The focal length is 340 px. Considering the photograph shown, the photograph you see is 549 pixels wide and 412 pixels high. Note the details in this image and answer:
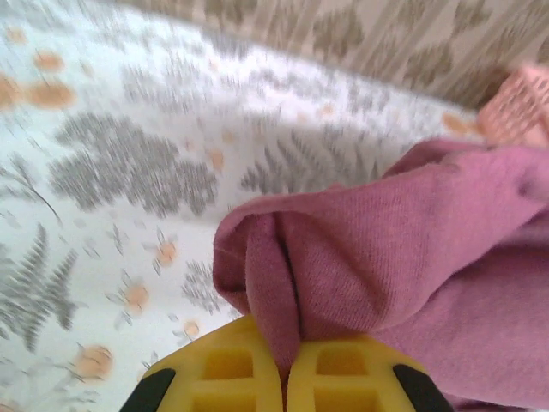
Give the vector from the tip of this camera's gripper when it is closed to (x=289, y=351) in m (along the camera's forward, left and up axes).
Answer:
(-0.025, -0.001, 0.004)

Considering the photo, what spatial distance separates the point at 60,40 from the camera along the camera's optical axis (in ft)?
0.986

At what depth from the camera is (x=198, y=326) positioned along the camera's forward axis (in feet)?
0.721

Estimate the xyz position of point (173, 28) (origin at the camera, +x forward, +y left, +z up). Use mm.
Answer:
(359, 112, 193)

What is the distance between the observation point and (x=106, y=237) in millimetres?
229

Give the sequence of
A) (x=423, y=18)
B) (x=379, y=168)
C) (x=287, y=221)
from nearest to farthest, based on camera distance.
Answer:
(x=287, y=221) < (x=379, y=168) < (x=423, y=18)

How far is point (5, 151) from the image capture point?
23.6 centimetres

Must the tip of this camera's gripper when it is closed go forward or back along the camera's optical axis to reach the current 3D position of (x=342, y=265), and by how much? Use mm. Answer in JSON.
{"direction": "back", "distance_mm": 22}

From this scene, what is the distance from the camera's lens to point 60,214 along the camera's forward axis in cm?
22.7

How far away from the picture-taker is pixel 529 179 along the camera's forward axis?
3.57 inches

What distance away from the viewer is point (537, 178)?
0.091 m

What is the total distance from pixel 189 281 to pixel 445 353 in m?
0.176

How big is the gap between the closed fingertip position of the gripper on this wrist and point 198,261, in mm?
160

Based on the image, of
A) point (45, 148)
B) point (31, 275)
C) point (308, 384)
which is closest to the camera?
point (308, 384)

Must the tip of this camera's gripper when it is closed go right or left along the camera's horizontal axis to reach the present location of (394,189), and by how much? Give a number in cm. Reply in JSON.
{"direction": "right", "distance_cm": 2.4}

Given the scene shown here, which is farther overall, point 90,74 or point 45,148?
point 90,74

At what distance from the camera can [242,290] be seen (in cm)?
9.8

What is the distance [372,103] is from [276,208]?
1.225 feet

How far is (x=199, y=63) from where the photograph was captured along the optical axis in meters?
0.345

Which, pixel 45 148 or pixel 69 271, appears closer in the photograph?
pixel 69 271

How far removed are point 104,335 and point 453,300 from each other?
194 mm

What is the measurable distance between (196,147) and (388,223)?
0.247 m

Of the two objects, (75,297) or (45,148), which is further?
(45,148)

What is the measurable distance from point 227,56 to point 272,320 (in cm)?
35.3

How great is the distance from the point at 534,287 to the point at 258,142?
253mm

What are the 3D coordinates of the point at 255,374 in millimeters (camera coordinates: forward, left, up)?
(62, 4, -31)

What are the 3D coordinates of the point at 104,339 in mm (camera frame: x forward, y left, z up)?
(199, 104, -80)
